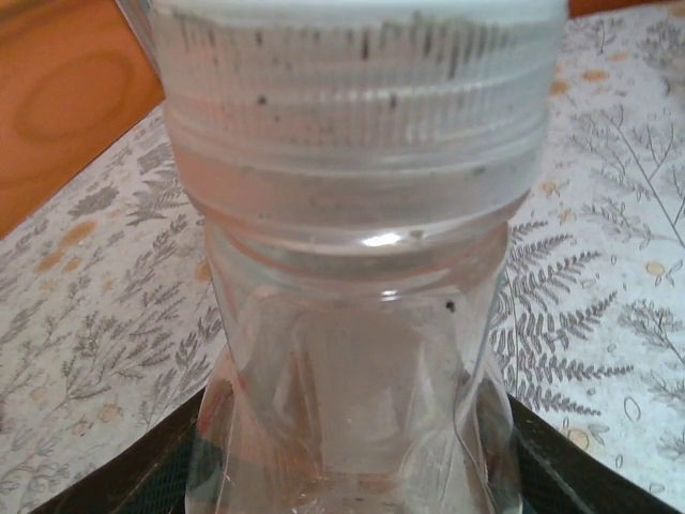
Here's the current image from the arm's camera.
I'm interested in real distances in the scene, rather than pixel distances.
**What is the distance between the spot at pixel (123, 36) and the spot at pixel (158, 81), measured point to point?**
Around 8.6 centimetres

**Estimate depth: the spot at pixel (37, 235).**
Around 45.3 centimetres

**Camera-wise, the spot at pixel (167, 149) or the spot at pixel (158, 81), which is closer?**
The spot at pixel (167, 149)

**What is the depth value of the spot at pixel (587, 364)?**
Around 19.0 centimetres

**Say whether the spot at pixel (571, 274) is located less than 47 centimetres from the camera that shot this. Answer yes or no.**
Yes

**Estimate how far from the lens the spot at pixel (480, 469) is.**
Around 8.4 centimetres

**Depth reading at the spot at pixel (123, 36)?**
Around 66.0 centimetres

